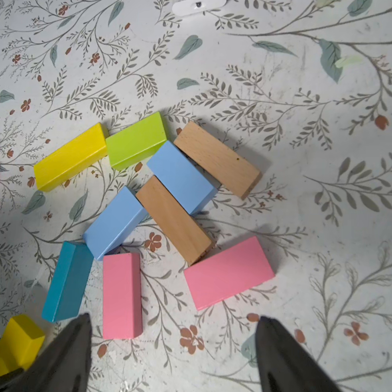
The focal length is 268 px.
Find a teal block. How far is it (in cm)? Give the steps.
Location: (69, 281)
Edge pixels: (52, 277), (85, 288)
Size in the image = sqrt((85 - 52)^2 + (288 - 277)^2) = 35 px
Real size: about 3.0 cm
Distance = focal length * real size / size in the image = 268 * 3.0 / 35 = 23.0 cm
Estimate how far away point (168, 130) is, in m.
0.256
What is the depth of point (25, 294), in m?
0.270
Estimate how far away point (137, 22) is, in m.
0.309
